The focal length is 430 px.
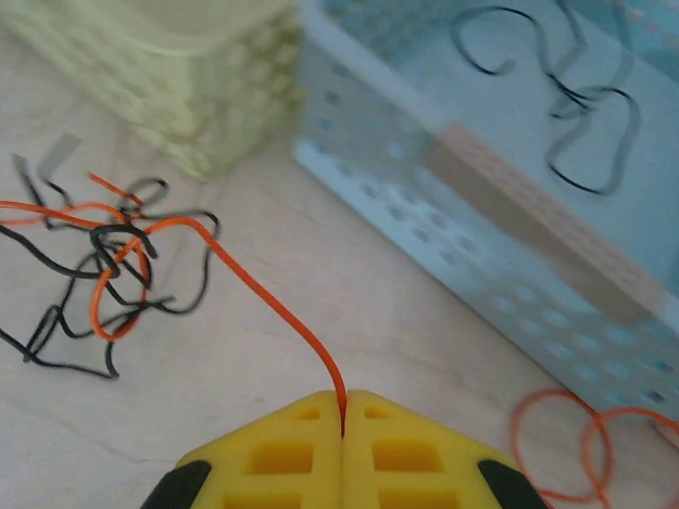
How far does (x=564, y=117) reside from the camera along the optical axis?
26.9cm

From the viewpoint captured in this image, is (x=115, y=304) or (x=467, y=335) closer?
(x=115, y=304)

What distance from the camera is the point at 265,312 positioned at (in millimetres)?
177

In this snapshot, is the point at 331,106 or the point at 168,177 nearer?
the point at 331,106

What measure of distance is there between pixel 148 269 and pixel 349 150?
0.094 meters

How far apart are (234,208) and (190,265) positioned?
0.108ft

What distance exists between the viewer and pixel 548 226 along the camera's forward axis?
0.120 m

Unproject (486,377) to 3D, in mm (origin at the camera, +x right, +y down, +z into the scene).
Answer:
(64, 54, 187)

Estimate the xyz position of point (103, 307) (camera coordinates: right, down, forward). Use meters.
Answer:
(-0.091, 0.021, 0.163)

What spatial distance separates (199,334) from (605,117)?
0.924 ft

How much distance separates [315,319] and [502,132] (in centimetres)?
16.1

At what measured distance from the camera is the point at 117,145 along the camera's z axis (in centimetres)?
19.3

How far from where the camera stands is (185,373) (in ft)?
0.526

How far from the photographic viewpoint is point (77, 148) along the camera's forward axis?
0.617 feet

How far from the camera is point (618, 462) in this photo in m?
0.185

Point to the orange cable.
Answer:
(281, 313)

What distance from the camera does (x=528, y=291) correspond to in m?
0.159

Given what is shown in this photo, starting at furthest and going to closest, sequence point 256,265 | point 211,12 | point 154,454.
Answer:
point 211,12, point 256,265, point 154,454
